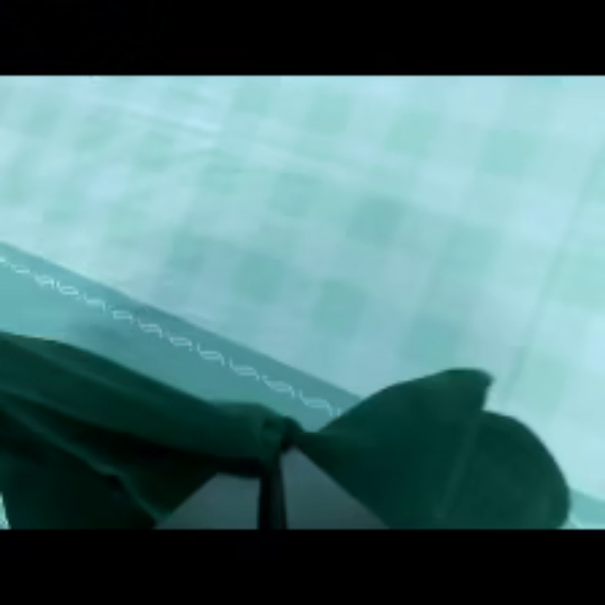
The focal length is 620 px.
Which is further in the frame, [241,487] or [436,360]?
[436,360]

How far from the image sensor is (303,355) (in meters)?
0.505

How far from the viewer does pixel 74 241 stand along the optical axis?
0.580 metres

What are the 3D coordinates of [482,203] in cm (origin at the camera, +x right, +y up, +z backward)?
(17.0, 10.3, -48.1)

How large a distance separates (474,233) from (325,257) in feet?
0.385

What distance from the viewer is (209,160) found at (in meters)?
0.560

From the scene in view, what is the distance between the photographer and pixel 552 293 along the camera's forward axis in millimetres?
449

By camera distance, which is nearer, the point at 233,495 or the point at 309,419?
the point at 233,495

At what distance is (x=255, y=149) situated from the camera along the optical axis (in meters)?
0.551

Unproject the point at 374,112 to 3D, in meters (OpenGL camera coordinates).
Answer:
(0.095, 0.191, -0.528)

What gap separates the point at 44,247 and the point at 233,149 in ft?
0.672

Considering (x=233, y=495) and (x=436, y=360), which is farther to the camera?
(x=436, y=360)

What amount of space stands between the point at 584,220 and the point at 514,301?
7.7 cm

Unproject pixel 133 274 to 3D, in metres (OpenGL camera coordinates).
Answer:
(-0.115, 0.055, -0.552)

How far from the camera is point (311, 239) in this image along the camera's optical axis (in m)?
0.520

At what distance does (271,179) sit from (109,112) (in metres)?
0.192

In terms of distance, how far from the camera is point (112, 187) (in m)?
0.577

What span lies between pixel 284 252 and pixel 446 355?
0.520 ft

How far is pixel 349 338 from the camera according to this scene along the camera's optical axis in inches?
19.51

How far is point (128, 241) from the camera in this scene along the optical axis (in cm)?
55.9

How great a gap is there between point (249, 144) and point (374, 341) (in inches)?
8.34

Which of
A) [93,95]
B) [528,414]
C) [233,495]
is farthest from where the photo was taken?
[93,95]

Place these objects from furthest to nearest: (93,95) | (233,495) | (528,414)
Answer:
(93,95)
(528,414)
(233,495)
